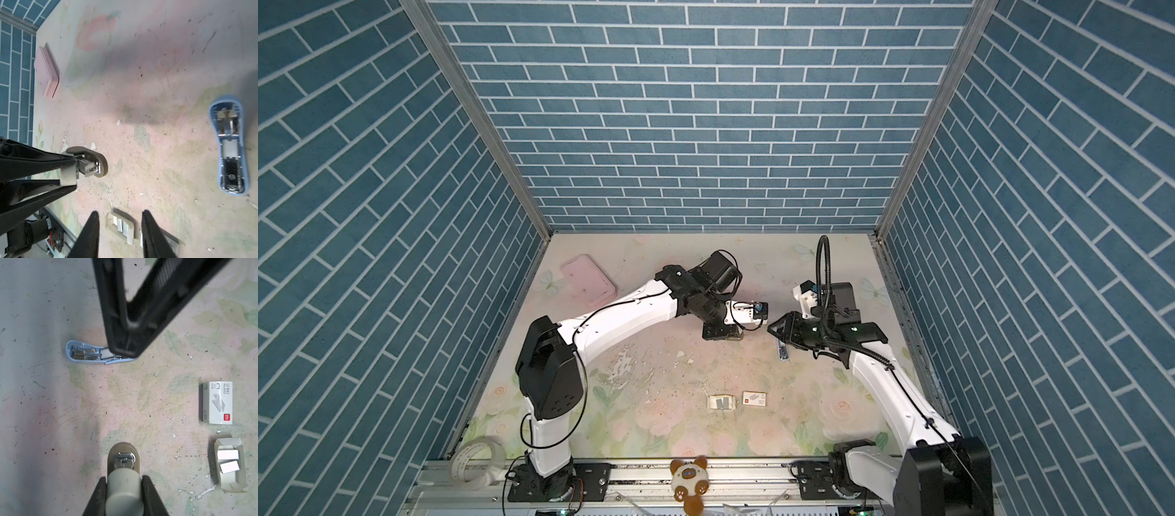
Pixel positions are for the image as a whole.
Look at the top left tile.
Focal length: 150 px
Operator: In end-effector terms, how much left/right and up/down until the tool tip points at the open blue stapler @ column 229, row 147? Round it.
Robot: 13 centimeters right and 0 centimeters up
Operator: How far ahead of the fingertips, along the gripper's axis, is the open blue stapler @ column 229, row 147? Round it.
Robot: 8 centimeters
